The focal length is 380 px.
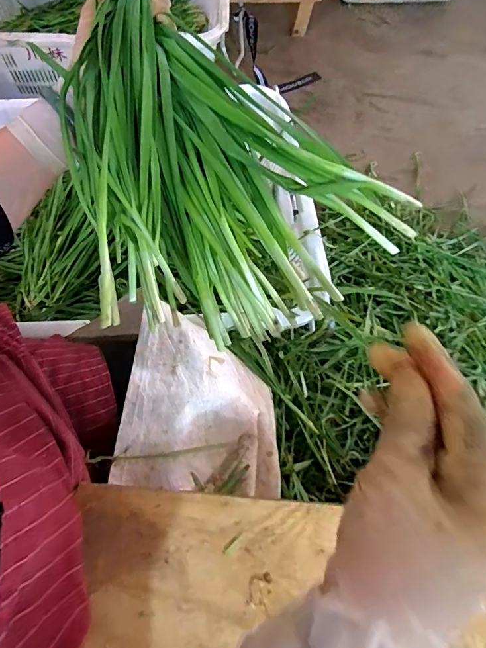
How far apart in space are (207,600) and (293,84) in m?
1.33

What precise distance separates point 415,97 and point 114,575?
144.2 centimetres

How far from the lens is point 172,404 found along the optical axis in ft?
1.40

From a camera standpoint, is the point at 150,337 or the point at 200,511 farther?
the point at 150,337

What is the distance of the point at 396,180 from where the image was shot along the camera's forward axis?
115.8cm

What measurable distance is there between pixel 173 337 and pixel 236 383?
93 millimetres

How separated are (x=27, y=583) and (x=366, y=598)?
0.510 ft

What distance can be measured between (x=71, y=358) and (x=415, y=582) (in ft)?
1.15

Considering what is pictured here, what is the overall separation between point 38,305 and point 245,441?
413mm

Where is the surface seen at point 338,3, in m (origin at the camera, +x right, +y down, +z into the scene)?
(0.372, -1.251, 1.325)

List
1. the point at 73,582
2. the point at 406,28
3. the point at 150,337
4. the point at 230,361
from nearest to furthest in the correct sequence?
the point at 73,582
the point at 150,337
the point at 230,361
the point at 406,28

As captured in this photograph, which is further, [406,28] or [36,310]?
[406,28]

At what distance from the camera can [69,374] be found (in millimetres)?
410

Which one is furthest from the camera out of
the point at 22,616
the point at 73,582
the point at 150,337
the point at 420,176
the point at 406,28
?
the point at 406,28

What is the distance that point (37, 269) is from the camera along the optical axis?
24.77 inches

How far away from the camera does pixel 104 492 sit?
36.4cm

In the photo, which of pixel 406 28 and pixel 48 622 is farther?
pixel 406 28

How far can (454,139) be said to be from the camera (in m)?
1.21

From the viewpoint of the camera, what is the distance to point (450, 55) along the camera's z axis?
132.4 centimetres

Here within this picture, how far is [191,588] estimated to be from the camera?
1.191 feet

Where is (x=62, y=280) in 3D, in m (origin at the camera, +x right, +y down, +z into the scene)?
(-0.332, -0.081, 0.638)

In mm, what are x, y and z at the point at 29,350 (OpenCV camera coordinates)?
(-240, 27, 399)

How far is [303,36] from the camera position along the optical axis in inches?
49.77
